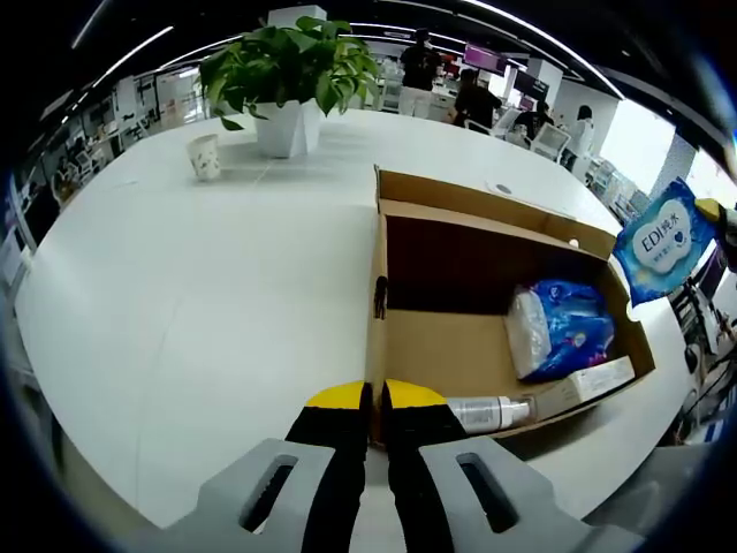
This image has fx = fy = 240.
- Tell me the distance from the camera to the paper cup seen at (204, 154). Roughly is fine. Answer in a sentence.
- The distance between the lens and the paper cup seen at (204, 154) is 327 mm.
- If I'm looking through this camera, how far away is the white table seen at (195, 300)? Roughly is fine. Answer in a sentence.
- The photo places the white table seen at (195, 300) at a depth of 206 mm.
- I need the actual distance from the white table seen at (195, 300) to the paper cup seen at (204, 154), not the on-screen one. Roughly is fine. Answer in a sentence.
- Measured in 3D, the distance from the white table seen at (195, 300) to the paper cup seen at (204, 154) is 304 mm.
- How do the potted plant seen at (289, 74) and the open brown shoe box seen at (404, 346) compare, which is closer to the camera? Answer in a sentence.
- Of the open brown shoe box seen at (404, 346) and the potted plant seen at (289, 74), the one nearer the lens is the open brown shoe box.
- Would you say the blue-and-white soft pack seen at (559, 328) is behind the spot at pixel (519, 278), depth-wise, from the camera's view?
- no
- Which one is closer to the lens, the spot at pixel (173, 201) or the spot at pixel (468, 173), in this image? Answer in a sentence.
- Of the spot at pixel (173, 201) and the spot at pixel (468, 173), the lower depth value goes to the spot at pixel (173, 201).
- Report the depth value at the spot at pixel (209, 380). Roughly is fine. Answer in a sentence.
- Seen from the camera, the spot at pixel (209, 380) lies at a depth of 157 mm.
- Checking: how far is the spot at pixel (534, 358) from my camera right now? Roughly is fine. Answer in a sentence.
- The range from the camera to the spot at pixel (534, 358) is 176 mm.
